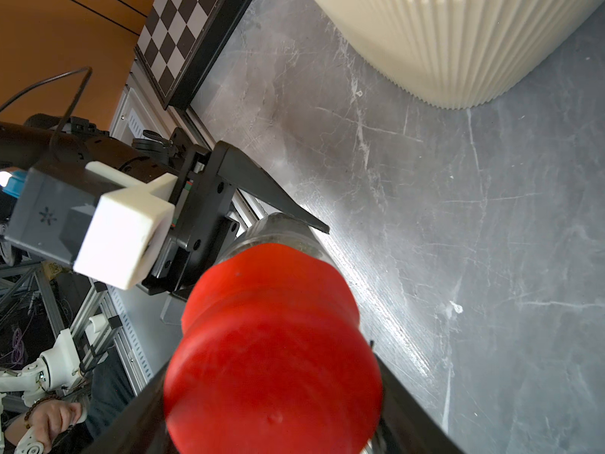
- camera-to-spot at pixel (120, 306) distance: 63.6 centimeters
- farther one between the red lid at (273, 353) and the spot at pixel (500, 321): The spot at pixel (500, 321)
- the spot at pixel (410, 30) ↔ the red lid at (273, 353) distance: 18.2 centimeters
- less depth (the spot at pixel (565, 234) vs the spot at pixel (194, 297)): The spot at pixel (194, 297)
- relative depth the spot at pixel (512, 252) wrt the spot at pixel (117, 219): 18.6 centimeters
- Euclidean distance the spot at pixel (194, 297) to the spot at pixel (565, 234): 31.4 centimeters
